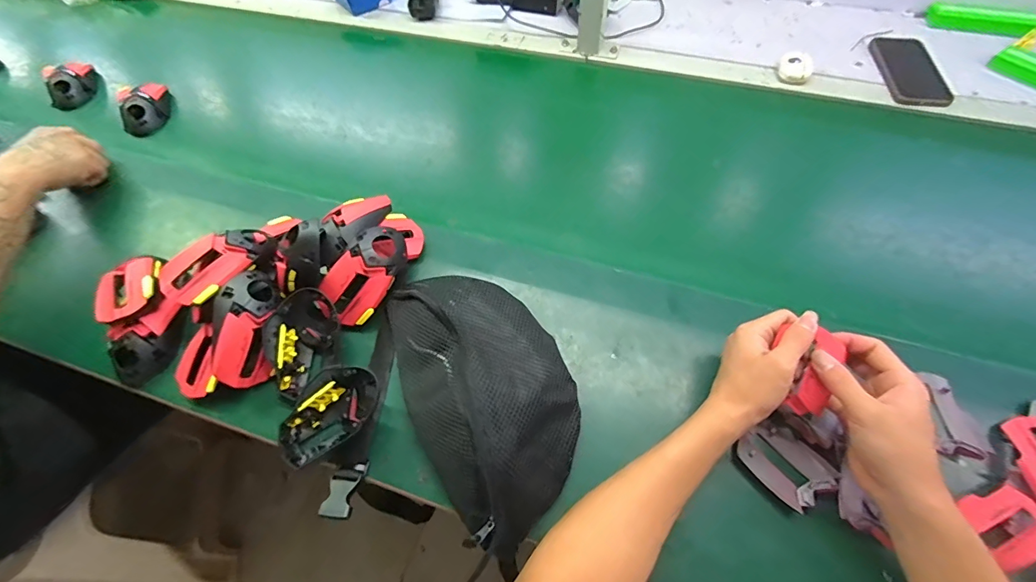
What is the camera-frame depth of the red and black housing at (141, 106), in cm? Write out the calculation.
Edge pixels: (116, 100), (173, 100)
Real size across the view ≈ 9.1 cm
Size in the image = 173 − 116 = 57 px
Focal length ≈ 440 px
Depth = focal length × real size ÷ size in the image = 440 × 9.1 ÷ 57 = 70.2 cm
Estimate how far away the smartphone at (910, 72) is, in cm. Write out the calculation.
Edge pixels: (869, 42), (951, 103)
Real size across the view ≈ 16.1 cm
Size in the image = √((951 − 869)² + (103 − 42)²) = 102 px
Depth = focal length × real size ÷ size in the image = 440 × 16.1 ÷ 102 = 69.5 cm
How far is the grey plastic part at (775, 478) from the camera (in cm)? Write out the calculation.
Edge pixels: (758, 424), (835, 492)
Real size across the view ≈ 9.6 cm
Size in the image = √((835 − 758)² + (492 − 424)²) = 103 px
Depth = focal length × real size ÷ size in the image = 440 × 9.6 ÷ 103 = 41.0 cm
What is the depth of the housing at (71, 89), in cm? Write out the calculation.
Edge pixels: (42, 78), (100, 78)
Real size across the view ≈ 10.0 cm
Size in the image = 100 − 42 = 58 px
Depth = focal length × real size ÷ size in the image = 440 × 10.0 ÷ 58 = 75.9 cm
